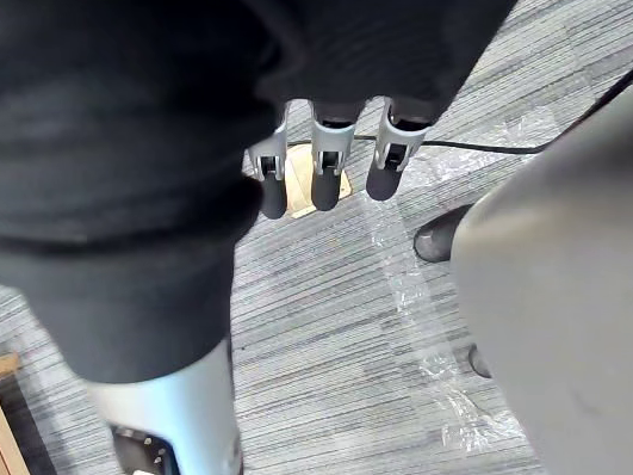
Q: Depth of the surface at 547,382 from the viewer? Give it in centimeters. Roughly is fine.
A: 14 cm
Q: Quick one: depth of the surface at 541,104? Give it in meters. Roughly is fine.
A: 0.56 m
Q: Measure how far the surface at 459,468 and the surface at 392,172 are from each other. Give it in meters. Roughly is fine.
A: 0.66 m
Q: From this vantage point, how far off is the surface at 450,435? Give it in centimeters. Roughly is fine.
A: 61 cm
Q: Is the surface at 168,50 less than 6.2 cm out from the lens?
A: Yes
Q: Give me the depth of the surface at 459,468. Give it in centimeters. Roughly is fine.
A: 61 cm
